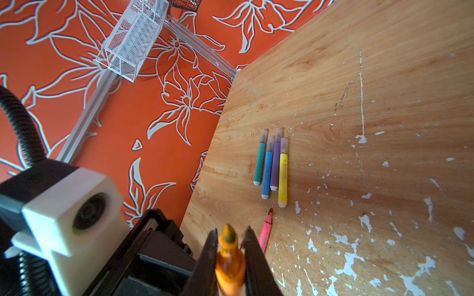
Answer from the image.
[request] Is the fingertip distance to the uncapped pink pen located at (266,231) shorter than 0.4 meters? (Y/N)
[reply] Y
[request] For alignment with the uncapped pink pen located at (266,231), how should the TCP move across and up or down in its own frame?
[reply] right by 0.067 meters / down by 0.186 meters
